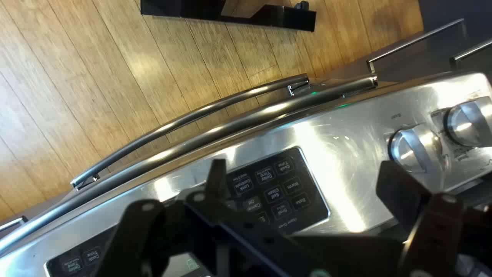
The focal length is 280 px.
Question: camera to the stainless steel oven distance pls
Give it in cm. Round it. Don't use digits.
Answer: Thirty centimetres

